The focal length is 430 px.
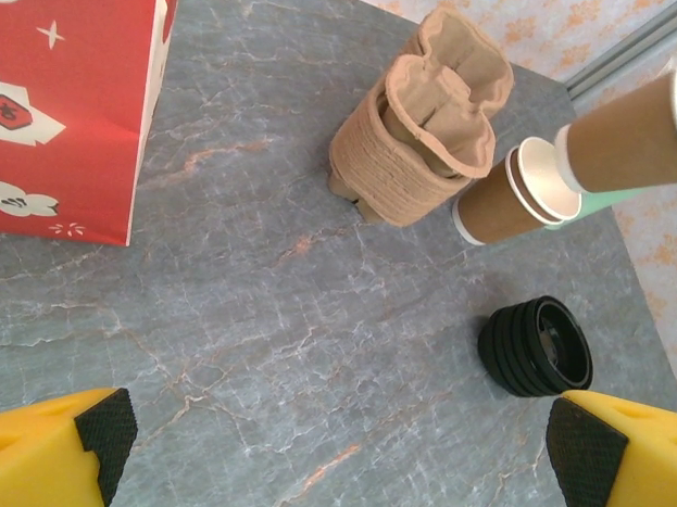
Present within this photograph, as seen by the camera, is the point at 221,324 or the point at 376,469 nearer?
the point at 221,324

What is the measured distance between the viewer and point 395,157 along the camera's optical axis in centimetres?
31.6

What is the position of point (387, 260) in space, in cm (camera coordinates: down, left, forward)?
(0.6, -4.7, 41.1)

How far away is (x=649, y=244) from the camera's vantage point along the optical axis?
690 mm

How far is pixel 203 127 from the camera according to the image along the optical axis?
362 mm

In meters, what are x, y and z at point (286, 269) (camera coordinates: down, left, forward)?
(0.013, 0.043, 0.354)

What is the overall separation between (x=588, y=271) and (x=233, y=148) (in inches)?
19.57

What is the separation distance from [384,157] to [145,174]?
182mm

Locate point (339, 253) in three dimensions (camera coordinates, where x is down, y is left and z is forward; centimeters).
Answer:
(0.0, -0.1, 38.6)

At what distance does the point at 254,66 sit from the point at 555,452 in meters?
0.413

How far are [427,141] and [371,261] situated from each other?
13.8 cm

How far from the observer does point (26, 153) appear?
190mm

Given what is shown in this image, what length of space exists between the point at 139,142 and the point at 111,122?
1.6 cm

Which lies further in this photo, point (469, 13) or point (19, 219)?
point (469, 13)

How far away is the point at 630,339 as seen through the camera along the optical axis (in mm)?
576

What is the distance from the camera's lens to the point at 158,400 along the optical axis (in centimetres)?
27.5

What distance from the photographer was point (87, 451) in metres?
0.078

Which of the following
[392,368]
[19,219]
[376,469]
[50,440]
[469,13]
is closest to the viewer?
[50,440]

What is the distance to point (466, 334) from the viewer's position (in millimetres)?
429

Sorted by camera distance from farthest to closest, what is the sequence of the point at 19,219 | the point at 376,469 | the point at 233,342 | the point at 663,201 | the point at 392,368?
the point at 663,201 > the point at 392,368 > the point at 376,469 > the point at 233,342 > the point at 19,219

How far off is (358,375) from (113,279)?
199 millimetres

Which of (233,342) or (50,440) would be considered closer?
(50,440)

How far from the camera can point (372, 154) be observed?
32.5 centimetres
